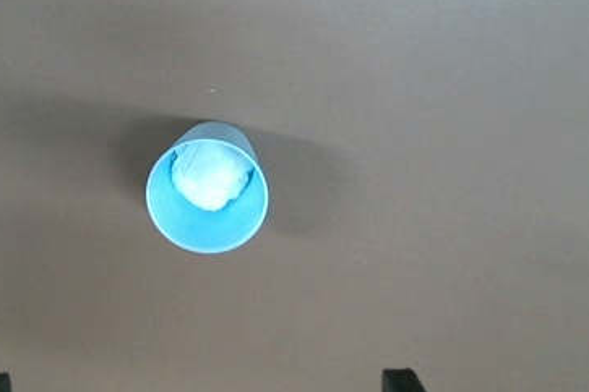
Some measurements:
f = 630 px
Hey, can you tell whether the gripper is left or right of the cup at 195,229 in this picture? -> right
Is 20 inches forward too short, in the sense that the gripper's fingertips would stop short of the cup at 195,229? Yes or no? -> no
